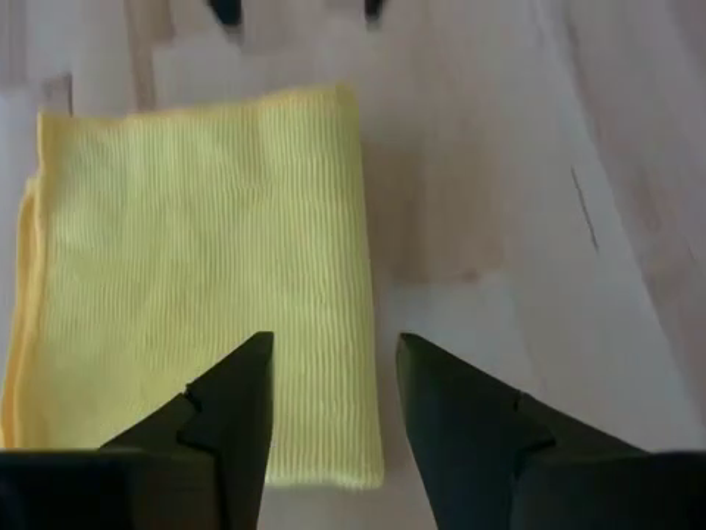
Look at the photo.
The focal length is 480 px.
**Question:** How far forward of the tool tip is the yellow towel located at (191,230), along the tool axis?
**Answer:** 3.5 inches.

**Question:** which direction should the robot hand go, and how much, to face the yellow towel straight on
**Answer:** Left 2.0 inches and up 0.2 inches.

